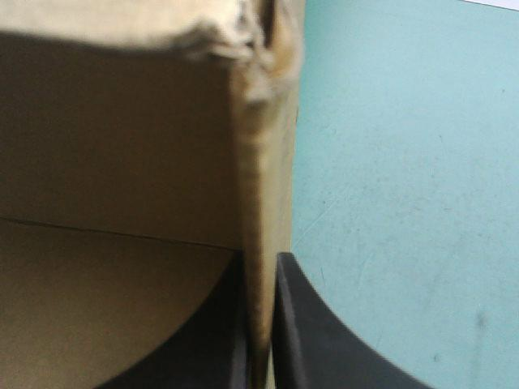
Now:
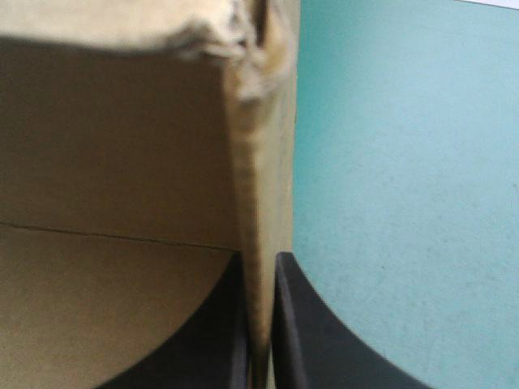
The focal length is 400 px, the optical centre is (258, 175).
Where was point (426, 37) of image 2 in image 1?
[366, 17]
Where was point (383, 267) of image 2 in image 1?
[325, 203]
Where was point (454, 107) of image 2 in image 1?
[390, 74]
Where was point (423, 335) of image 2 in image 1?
[359, 258]
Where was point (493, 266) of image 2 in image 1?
[420, 201]
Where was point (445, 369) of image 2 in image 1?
[378, 285]
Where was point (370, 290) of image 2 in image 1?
[313, 222]
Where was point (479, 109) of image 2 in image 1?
[411, 76]
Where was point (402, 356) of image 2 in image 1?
[341, 276]
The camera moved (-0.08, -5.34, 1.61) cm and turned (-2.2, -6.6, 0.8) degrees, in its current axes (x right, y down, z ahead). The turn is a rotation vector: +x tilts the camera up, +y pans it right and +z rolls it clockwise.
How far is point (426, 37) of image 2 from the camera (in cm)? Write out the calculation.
In image 1: (366, 17)
Lens distortion: small
Without the rotation = (366, 17) rotated by (2.2, 6.6, -0.8) degrees = (417, -10)
Parallax in y = -10 − 37 = -47 px
Pixels from centre = -10 − 175 = -185 px
Depth = (focal length × move down − pixels from centre × move ahead) / parallax = (400 × (-5.34) − (-185) × 1.61) / (-47) = (-2136 − (-297.85)) / (-47) = -1838.15 / (-47) = 39.1 cm
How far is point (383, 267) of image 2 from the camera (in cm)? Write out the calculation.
In image 1: (325, 203)
Lens distortion: small
Without the rotation = (325, 203) rotated by (2.2, 6.6, -0.8) degrees = (374, 187)
Parallax in y = 187 − 267 = -80 px
Pixels from centre = 187 − 175 = 12 px
Depth = (focal length × move down − pixels from centre × move ahead) / parallax = (400 × (-5.34) − 12 × 1.61) / (-80) = (-2136 − 19.32) / (-80) = -2155.32 / (-80) = 26.9 cm
